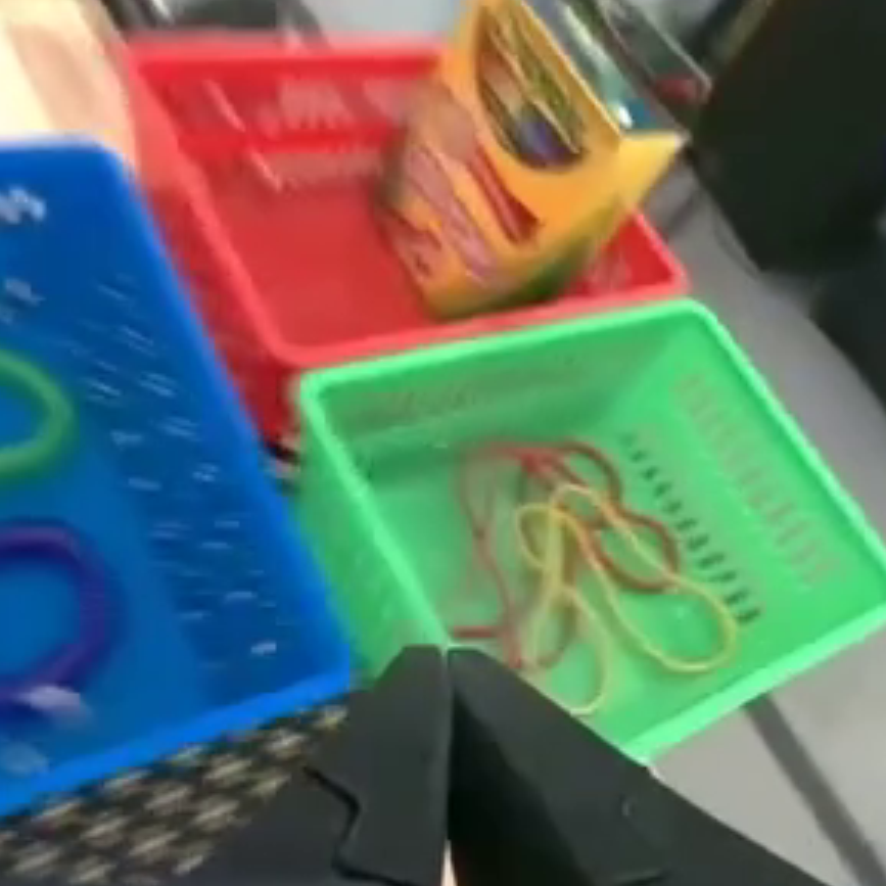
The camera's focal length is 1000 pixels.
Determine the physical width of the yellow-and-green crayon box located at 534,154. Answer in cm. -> I'd say 10 cm.
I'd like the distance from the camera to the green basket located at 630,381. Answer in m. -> Roughly 0.32 m from the viewpoint.
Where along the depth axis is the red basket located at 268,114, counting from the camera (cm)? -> Estimated at 31 cm.
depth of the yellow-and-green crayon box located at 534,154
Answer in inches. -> About 11 in.
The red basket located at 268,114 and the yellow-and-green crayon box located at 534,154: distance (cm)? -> approx 9 cm
